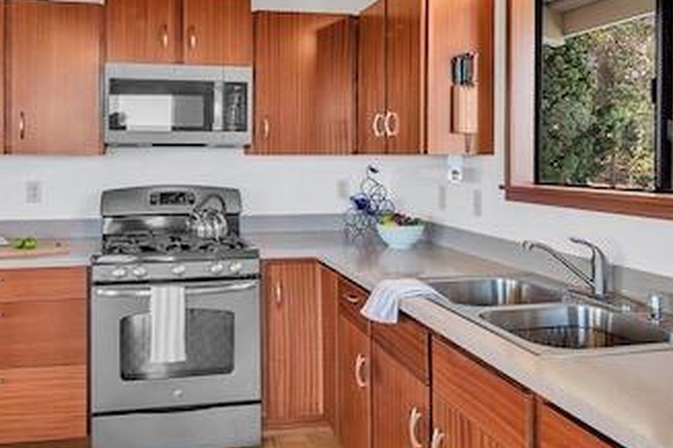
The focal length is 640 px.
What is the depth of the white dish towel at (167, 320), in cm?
281.4
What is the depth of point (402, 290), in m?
2.07
